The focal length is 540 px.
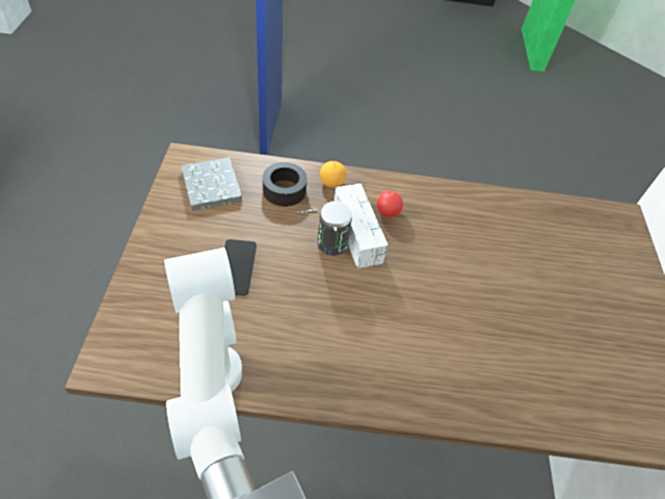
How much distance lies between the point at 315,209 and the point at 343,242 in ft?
0.52

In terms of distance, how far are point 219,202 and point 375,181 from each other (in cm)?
41.9

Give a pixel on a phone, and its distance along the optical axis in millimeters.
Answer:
(240, 263), 1249 millimeters

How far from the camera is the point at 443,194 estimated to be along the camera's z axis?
1455mm

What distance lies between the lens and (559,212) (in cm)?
145.1

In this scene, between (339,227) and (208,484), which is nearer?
(208,484)

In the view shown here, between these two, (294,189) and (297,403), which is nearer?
(297,403)

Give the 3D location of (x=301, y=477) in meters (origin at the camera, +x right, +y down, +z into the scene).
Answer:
(-0.098, 0.732, 1.741)

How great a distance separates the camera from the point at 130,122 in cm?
272.3

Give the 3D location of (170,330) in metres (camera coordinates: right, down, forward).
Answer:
(-0.339, 0.169, 1.138)

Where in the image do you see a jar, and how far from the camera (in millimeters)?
(334, 228), 1216 millimeters

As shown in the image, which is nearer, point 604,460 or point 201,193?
point 604,460

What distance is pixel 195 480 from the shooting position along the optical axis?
1.71m

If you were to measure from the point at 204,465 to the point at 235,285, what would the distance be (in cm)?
58.7

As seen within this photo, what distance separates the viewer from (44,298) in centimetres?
206.3

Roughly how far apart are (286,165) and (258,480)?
39.79 inches

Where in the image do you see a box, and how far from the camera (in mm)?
(211,184), 1374 mm

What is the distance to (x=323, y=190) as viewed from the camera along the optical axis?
142.7 cm

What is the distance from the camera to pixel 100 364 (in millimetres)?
1078

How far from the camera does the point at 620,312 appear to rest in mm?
1264
